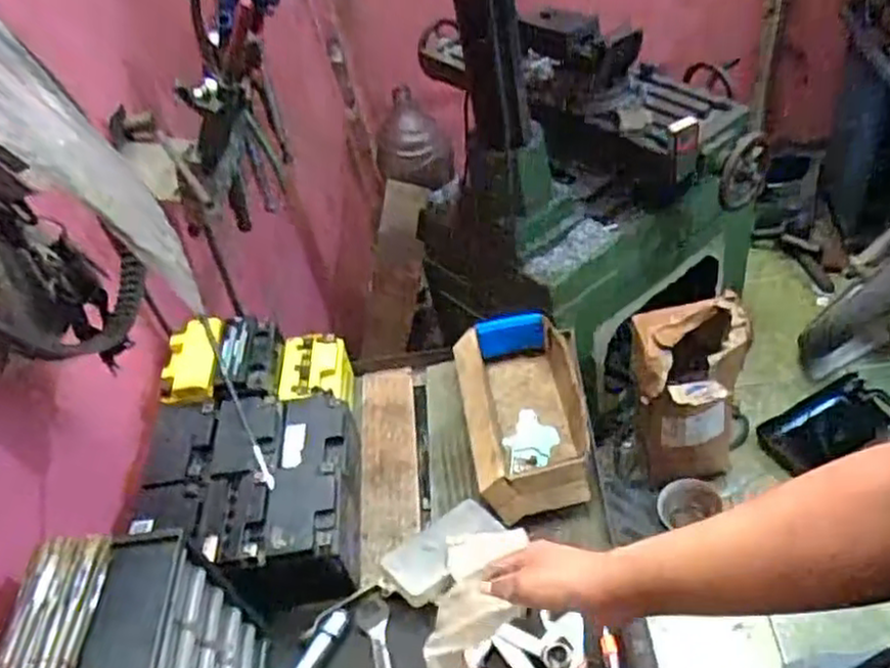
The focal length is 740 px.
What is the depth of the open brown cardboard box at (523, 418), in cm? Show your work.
Edges: (506, 316), (544, 515)
Real span ≈ 24.9 cm
Span in the image = sqrt((544 - 506)^2 + (515 - 316)^2) = 203 px
Depth = focal length * real span / span in the image = 740 * 24.9 / 203 = 90.8 cm
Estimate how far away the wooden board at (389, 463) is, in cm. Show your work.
Edges: (380, 370), (378, 577)
Real span ≈ 25.3 cm
Span in the image = sqrt((380 - 378)^2 + (577 - 370)^2) = 207 px
Depth = focal length * real span / span in the image = 740 * 25.3 / 207 = 90.4 cm
